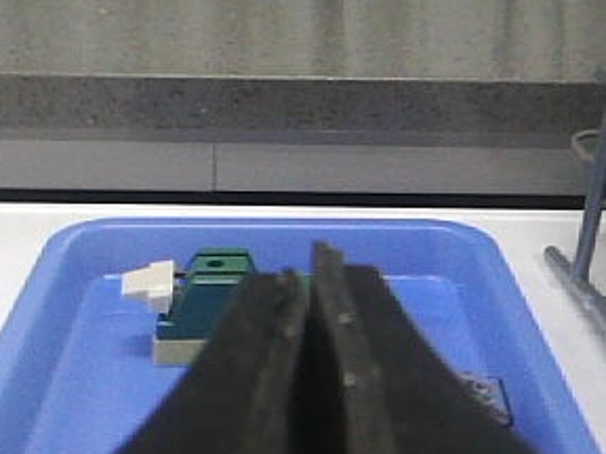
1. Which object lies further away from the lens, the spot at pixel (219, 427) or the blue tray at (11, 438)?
blue tray at (11, 438)
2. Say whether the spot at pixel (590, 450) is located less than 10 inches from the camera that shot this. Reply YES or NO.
NO
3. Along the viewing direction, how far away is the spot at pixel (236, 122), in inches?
28.2
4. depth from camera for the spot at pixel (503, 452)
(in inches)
3.2
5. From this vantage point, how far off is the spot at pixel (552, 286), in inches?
24.9
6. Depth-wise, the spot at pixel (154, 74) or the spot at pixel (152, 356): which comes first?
spot at pixel (152, 356)
